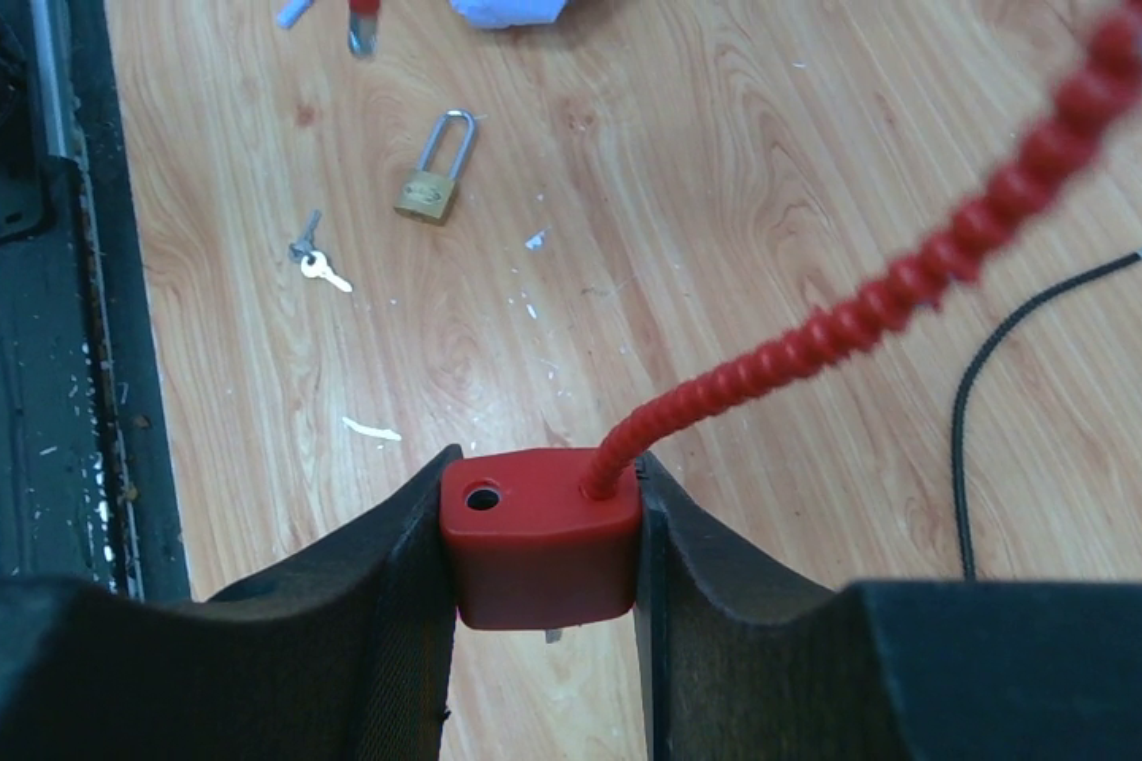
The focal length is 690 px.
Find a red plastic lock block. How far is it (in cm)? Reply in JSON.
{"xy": [541, 543], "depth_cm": 11.0}
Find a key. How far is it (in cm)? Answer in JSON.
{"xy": [316, 268], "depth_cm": 39.2}
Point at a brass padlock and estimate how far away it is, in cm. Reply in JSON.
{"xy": [429, 189], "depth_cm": 38.8}
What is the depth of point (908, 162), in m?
0.38
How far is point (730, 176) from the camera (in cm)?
39.0
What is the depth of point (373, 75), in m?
0.43
